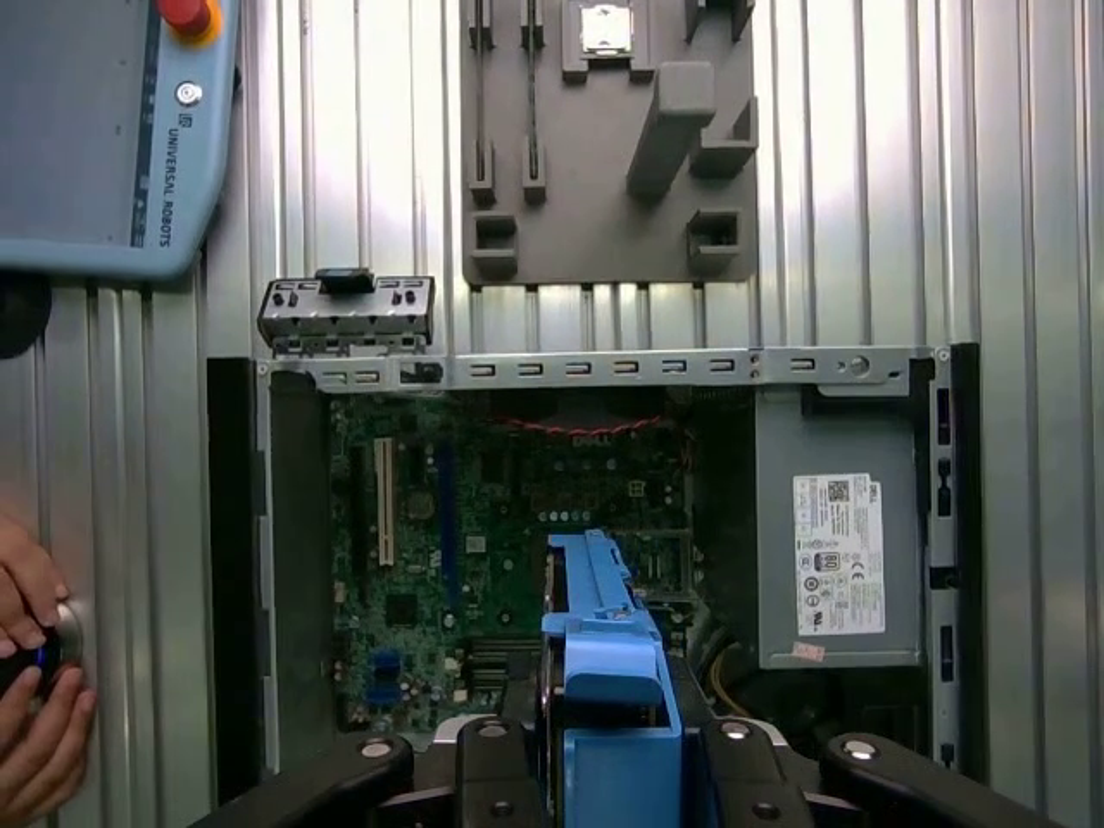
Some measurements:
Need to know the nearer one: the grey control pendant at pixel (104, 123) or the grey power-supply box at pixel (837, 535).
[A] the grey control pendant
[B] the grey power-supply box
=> [B] the grey power-supply box
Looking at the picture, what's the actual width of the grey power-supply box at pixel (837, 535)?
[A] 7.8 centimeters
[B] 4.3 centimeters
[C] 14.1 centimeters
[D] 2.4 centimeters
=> [A] 7.8 centimeters
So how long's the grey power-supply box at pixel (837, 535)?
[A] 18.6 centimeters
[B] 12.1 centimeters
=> [B] 12.1 centimeters
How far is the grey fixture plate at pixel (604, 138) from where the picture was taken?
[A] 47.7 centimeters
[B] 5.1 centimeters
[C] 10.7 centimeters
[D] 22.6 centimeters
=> [A] 47.7 centimeters
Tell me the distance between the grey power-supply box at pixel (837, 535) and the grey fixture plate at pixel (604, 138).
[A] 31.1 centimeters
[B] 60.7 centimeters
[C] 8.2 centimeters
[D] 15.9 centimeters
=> [A] 31.1 centimeters
